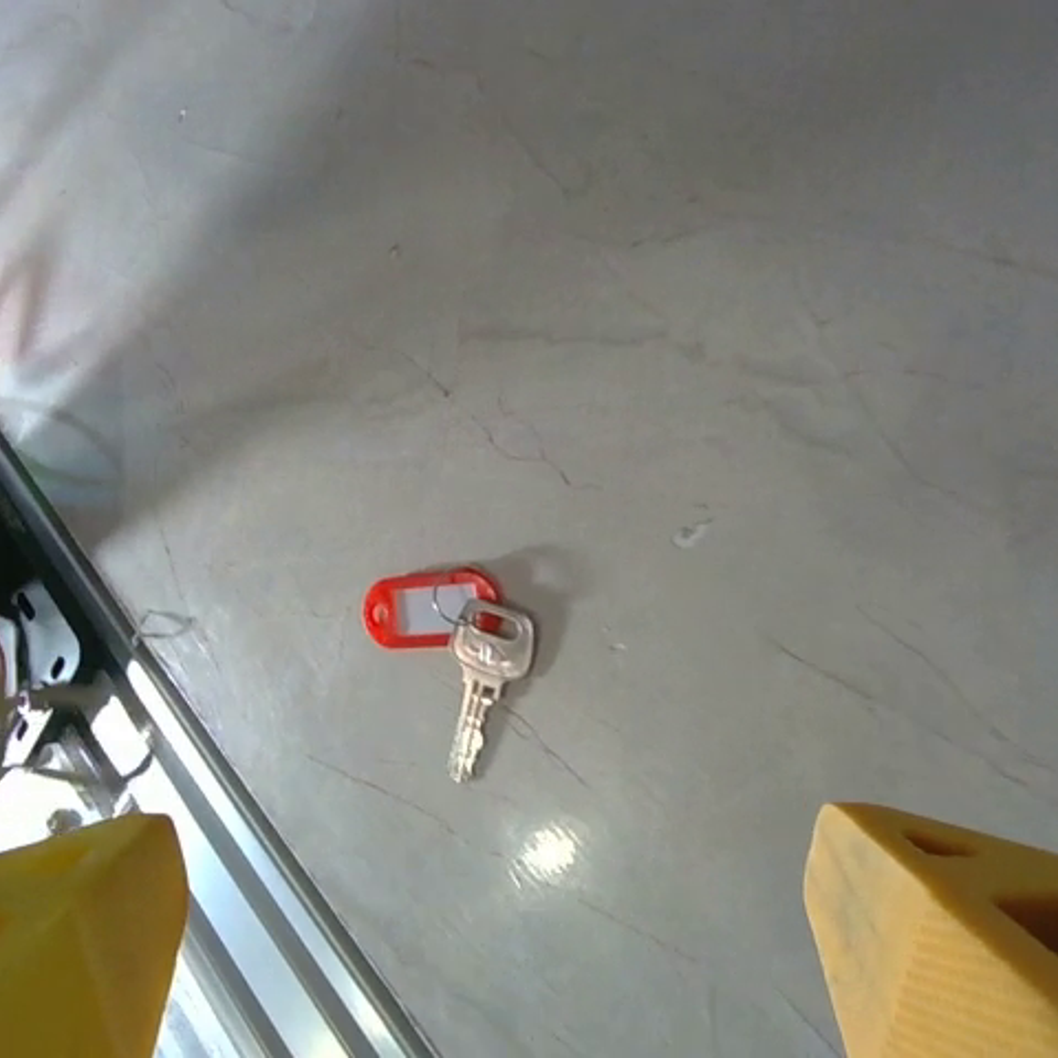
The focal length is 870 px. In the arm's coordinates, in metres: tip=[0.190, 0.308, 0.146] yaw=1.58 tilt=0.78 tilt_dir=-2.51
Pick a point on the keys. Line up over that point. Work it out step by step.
Keys: at (486, 657)
Spot straight below the gripper: (771, 749)
Gap right in the image ≈ -0.079 m
Gap up in the image ≈ 0.023 m
Image right, in the arm's axes = (cos(yaw), sin(yaw)) = (cos(1.58), sin(1.58)) = (-0.009, 1.000)
Image up, in the arm's axes = (-sin(yaw), cos(yaw)) = (-1.000, -0.009)
Move = gap right × image right + gap up × image up = -0.079 × (-0.009, 1.000) + 0.023 × (-1.000, -0.009) = (-0.022, -0.079) m
New position = tip + move = (0.190, 0.308) + (-0.022, -0.079) = (0.168, 0.229) m
Length of the move = √((-0.022)² + (-0.079)²) = 0.082 m
Lined up before moving (within 0.02 m)? 0.082 ≥ 0.02, so no
